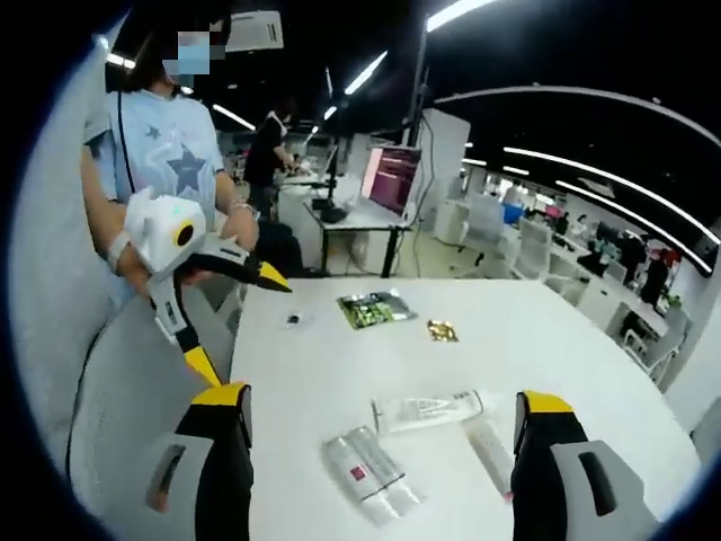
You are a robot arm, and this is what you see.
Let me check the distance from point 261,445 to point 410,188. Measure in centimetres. ~69.1 centimeters
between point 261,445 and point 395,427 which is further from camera point 395,427
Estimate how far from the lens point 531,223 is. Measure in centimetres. ~160.0 centimeters
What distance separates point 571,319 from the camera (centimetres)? ~65.9 centimeters
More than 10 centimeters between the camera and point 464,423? yes
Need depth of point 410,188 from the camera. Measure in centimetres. ~65.8 centimeters
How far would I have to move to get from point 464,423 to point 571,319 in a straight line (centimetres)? ~70.4 centimeters
